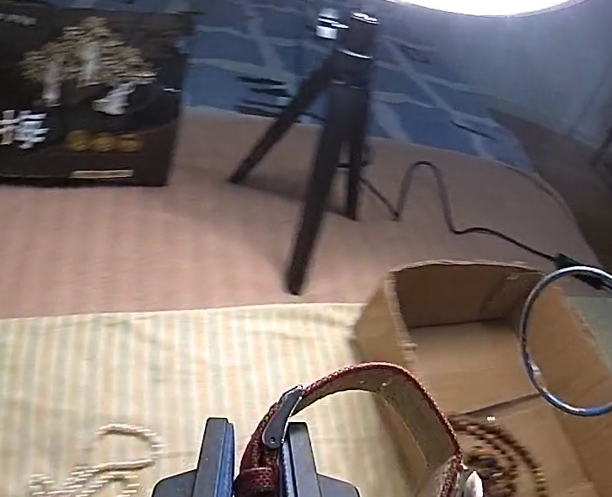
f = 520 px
Q1. How far into the scene is point [567, 49], counting from the camera? [mm] No need to be exact. Leave out the unit.
A1. 1779

Q2. What's the z-distance of point [54, 433] from the camera? [mm] No need to be exact. Leave out the unit.
A2. 244

Q3. Now find how far point [452, 33] is from point [444, 460]. [mm] No need to be exact. Leave out the unit.
A3. 1831

Q4. What is the depth value of point [444, 460]? [mm] No need to be exact. Leave out the unit.
A4. 128

Q5. Quick one: point [464, 24] or point [551, 335], which is farther out from the camera?
A5. point [464, 24]

Q6. Can you measure point [551, 335] to point [464, 24]? [mm] No need to be exact. Leave out the unit.
A6. 1593

